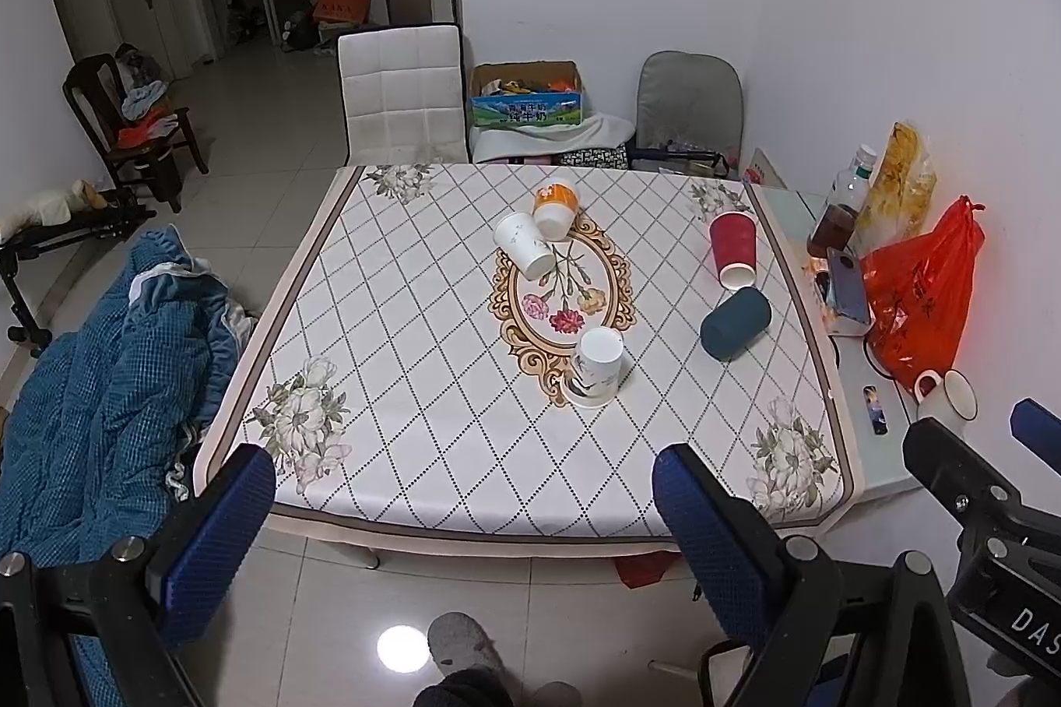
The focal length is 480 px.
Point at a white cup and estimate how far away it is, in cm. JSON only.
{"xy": [524, 244], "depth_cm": 69.3}
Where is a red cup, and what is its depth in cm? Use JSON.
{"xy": [732, 247], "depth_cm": 66.2}
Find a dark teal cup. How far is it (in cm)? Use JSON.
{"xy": [736, 321], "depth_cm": 57.2}
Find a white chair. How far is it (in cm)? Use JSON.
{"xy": [403, 94], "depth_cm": 142.6}
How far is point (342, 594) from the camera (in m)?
1.013
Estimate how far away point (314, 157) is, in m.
2.423
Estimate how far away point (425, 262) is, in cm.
75.5
